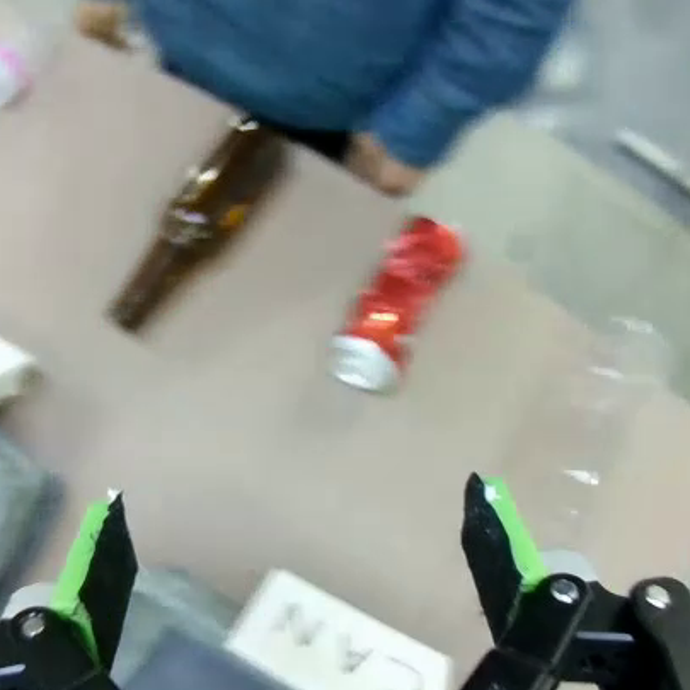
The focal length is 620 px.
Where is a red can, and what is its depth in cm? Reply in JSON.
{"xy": [370, 348], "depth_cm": 41.5}
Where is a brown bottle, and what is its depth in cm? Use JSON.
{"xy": [212, 207], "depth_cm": 45.2}
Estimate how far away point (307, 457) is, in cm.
42.2
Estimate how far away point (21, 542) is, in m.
0.380
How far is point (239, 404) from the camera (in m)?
0.431
